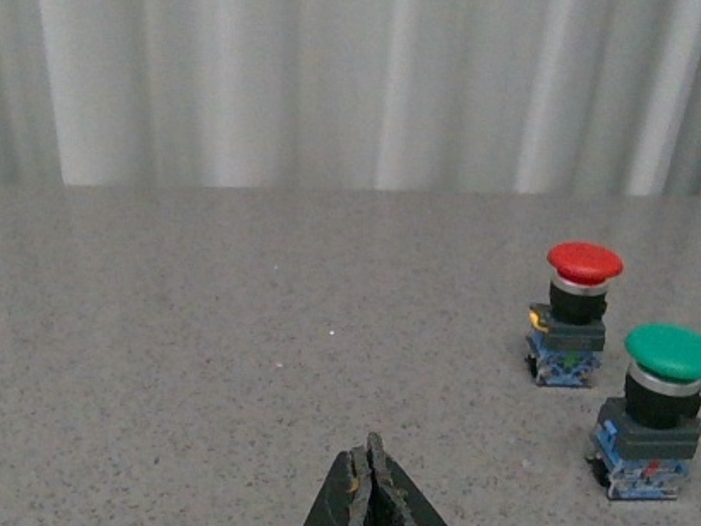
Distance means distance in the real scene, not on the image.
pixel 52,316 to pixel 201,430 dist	0.165 meters
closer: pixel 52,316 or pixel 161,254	Pixel 52,316
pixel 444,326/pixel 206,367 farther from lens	Pixel 444,326
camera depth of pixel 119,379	0.375 meters
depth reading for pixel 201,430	0.338 meters
